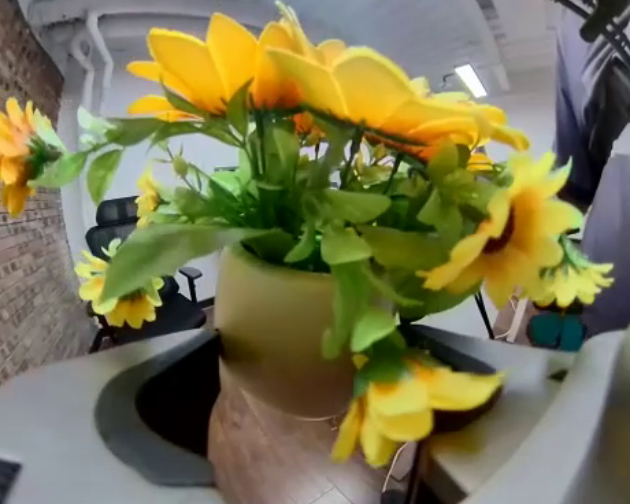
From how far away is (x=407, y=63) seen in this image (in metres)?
2.24

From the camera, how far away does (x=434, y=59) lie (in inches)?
81.25

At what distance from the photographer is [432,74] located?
2491 millimetres

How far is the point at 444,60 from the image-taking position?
2060 millimetres

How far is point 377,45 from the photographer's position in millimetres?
1868

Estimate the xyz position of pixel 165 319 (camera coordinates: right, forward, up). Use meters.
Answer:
(-0.846, 1.007, -0.412)

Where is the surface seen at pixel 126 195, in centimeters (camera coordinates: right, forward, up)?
(-155.0, 128.0, 42.7)

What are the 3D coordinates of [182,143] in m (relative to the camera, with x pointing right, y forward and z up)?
(-1.168, 1.457, 0.939)

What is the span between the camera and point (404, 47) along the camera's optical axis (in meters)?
1.85

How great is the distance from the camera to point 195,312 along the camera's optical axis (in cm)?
108.4

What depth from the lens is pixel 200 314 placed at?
107.2 cm

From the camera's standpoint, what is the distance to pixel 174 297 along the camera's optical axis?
4.042 ft
